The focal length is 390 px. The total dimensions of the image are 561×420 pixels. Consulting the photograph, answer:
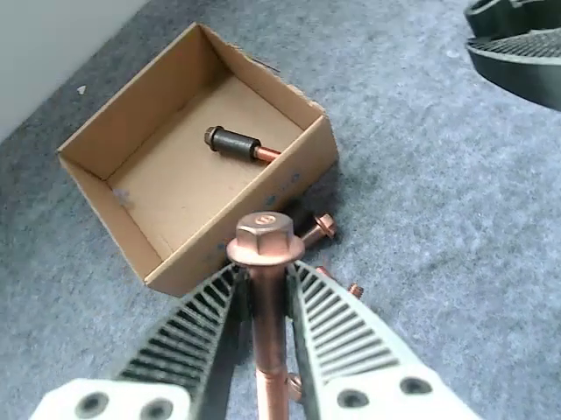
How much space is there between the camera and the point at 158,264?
28.1 cm

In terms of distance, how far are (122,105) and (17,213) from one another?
0.529 ft

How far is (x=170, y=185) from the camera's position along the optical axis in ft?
1.065

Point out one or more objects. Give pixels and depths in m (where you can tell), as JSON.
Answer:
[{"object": "copper bolt", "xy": [266, 306], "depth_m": 0.116}, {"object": "cardboard box", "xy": [237, 219]}]

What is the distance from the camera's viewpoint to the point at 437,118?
27.6 cm

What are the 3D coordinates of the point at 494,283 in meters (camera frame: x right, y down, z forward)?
(0.122, 0.041, 0.227)

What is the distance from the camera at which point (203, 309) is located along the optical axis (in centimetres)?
10.4

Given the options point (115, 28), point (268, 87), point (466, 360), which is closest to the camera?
point (466, 360)

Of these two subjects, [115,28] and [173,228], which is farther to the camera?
[115,28]

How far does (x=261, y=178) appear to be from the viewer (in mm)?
239

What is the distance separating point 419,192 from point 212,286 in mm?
186

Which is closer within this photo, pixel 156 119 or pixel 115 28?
pixel 156 119

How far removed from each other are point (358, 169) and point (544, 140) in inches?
4.56

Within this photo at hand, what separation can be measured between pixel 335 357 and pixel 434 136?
0.221m

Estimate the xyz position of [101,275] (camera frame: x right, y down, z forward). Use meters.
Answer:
(-0.143, 0.052, 0.316)

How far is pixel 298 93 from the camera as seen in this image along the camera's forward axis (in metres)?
0.261

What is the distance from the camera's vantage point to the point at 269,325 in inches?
4.60

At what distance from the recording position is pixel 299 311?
106mm
